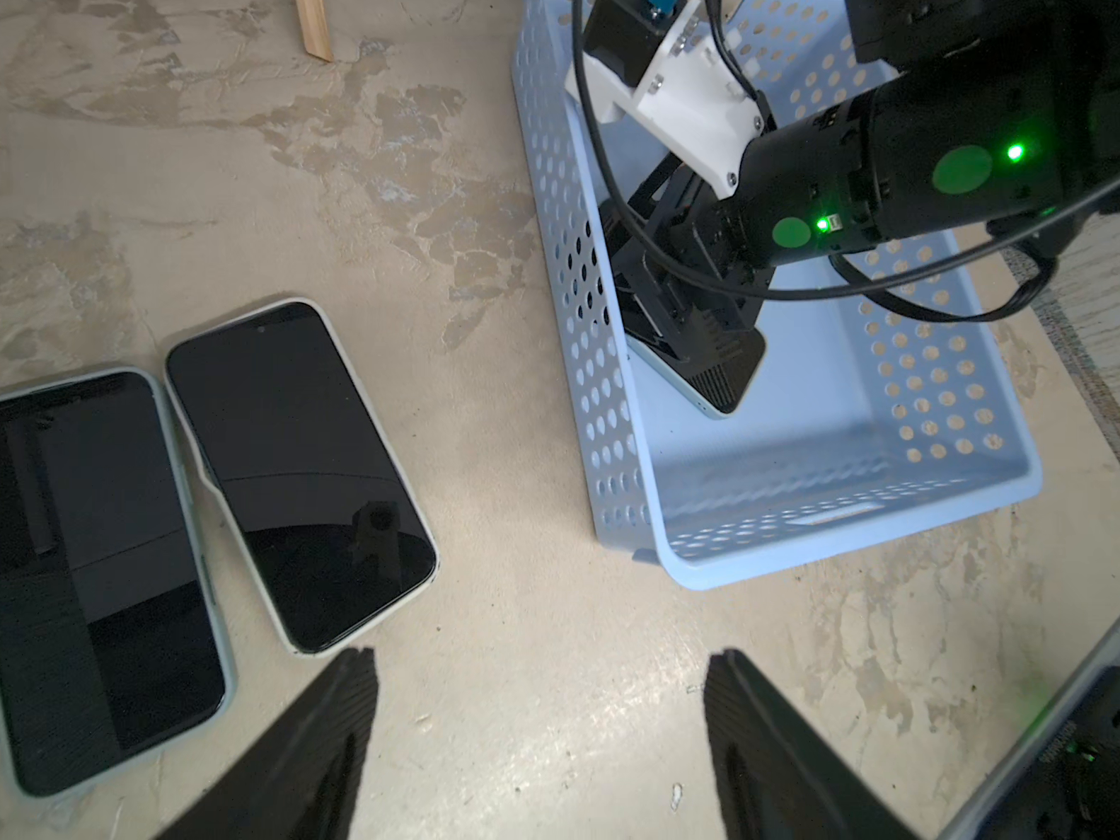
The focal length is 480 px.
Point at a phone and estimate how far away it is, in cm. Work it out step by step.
Location: (301, 470)
Opposite edges: (228, 323), (373, 621)
Size in pixels = √((373 − 228)² + (621 − 323)²) = 331 px
Actual size ≈ 14.6 cm
Depth = focal length × actual size ÷ size in pixels = 480 × 14.6 ÷ 331 = 21.2 cm
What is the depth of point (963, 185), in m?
0.155
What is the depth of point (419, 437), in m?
0.249
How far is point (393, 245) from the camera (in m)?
0.270
